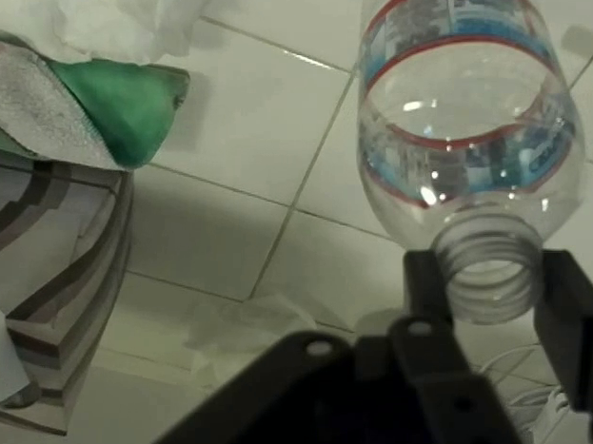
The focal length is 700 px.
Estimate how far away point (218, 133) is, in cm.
41.4
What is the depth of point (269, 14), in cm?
35.6
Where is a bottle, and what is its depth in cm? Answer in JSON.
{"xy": [463, 169], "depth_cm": 18.1}
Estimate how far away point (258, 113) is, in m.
0.403
